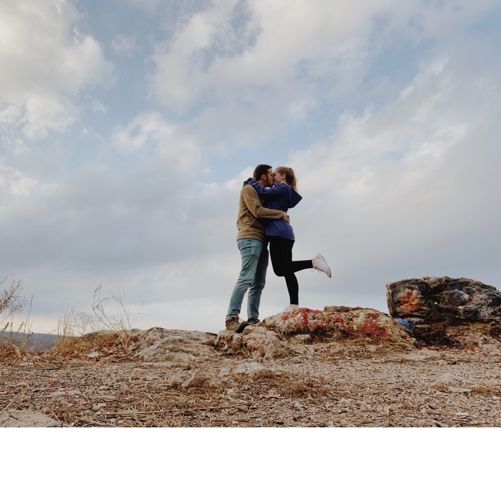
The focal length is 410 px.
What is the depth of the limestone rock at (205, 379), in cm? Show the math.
Endpoints: (182, 383), (224, 387)
Physical size ≈ 34.6 cm
Size in pixels = sqrt((224 - 182)^2 + (387 - 383)^2) = 42 px
Depth = focal length * physical size / size in pixels = 410 * 34.6 / 42 = 337.8 cm
